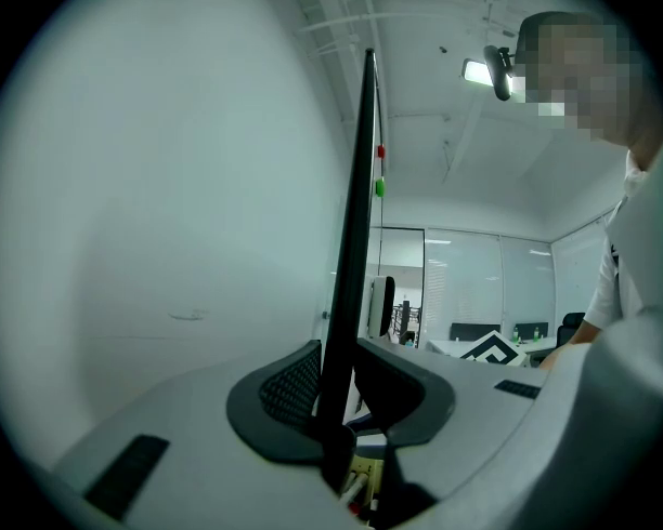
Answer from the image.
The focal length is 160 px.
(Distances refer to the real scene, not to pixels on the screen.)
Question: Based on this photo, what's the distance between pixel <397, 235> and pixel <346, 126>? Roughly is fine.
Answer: ~163 cm

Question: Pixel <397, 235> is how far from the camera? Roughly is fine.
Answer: 221 cm from the camera.

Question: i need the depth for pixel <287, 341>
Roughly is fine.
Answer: Somewhere near 92 cm.

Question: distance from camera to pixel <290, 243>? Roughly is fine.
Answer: 92 cm.

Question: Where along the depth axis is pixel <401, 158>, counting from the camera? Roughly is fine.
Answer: Its depth is about 208 cm.

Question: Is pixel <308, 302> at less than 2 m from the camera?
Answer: Yes

